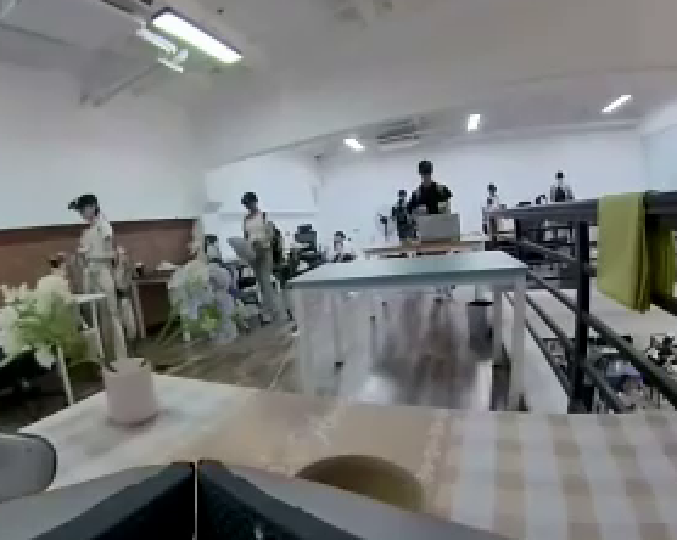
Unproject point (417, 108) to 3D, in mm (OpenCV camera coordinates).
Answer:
(806, -1508, 3573)

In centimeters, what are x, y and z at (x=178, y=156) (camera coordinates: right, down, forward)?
(-175.6, -135.5, 391.7)

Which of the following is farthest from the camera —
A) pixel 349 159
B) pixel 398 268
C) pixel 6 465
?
pixel 349 159

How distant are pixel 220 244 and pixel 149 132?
5.108 feet

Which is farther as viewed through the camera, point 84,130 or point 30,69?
point 84,130

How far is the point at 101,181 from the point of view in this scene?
289.9 cm

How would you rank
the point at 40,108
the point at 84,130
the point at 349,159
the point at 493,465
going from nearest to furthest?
the point at 493,465, the point at 40,108, the point at 84,130, the point at 349,159

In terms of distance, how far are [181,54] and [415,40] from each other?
2158 millimetres

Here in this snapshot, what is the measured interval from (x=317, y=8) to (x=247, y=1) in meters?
0.715

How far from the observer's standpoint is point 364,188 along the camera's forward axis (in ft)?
17.153

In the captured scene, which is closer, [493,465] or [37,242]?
[493,465]

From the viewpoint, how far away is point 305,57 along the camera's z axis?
366.2cm

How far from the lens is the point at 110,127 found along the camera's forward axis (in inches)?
119.53

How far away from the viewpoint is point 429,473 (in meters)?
0.368

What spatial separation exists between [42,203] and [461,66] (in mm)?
3897

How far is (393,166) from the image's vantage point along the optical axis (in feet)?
16.673

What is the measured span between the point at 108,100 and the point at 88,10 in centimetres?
144.4

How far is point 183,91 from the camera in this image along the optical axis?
3.821 metres

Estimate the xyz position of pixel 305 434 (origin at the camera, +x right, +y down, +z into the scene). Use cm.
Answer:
(-3.2, 20.8, 45.4)

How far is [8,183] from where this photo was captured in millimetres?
2042

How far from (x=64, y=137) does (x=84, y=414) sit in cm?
317.4

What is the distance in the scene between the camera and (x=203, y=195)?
4.268 m
